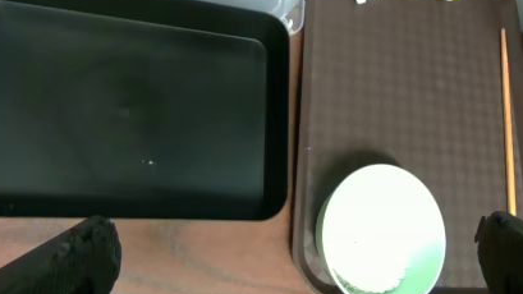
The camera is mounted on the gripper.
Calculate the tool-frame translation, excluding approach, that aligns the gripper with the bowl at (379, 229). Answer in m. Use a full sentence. It's 0.078 metres to the right and 0.215 metres down in the gripper's frame.
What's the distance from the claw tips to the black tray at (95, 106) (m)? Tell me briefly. I estimate 0.305 metres.
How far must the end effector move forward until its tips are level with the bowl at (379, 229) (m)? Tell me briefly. It's 0.219 metres.
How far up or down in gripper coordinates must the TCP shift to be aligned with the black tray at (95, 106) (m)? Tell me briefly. It's 0.095 metres down in the gripper's frame.
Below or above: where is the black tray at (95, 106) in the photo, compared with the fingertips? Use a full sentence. In the photo, the black tray at (95, 106) is above the fingertips.
